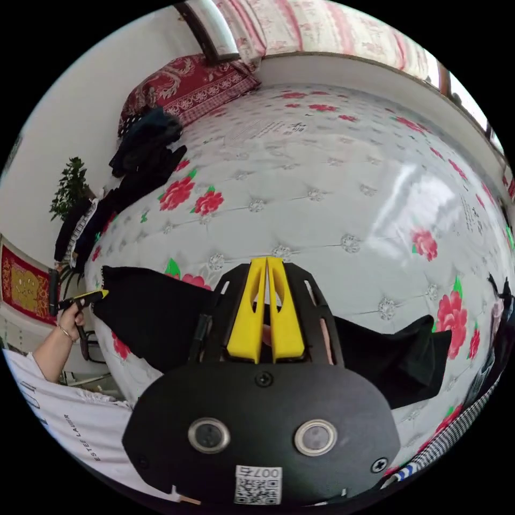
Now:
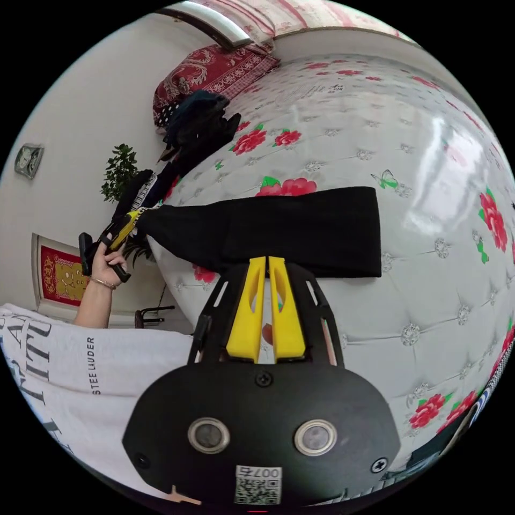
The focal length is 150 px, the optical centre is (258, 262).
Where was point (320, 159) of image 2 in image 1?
[227, 251]
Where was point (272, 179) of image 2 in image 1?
[175, 266]
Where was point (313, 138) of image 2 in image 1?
[233, 209]
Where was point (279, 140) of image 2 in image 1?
[199, 204]
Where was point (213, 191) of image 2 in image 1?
[132, 253]
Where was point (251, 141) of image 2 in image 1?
[177, 195]
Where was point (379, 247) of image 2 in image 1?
hidden
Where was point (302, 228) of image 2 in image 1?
[188, 347]
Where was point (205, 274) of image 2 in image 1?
[121, 349]
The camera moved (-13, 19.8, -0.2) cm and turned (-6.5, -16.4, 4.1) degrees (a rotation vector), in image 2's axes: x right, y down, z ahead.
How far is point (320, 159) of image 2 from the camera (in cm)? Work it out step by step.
Same point in image 1: (227, 251)
Lens distortion: too large to triangulate
Depth by eye ≈ 30.1 cm
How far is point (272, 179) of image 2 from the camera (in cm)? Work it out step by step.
Same point in image 1: (175, 266)
Lens distortion: too large to triangulate
Depth by eye ≈ 36.1 cm
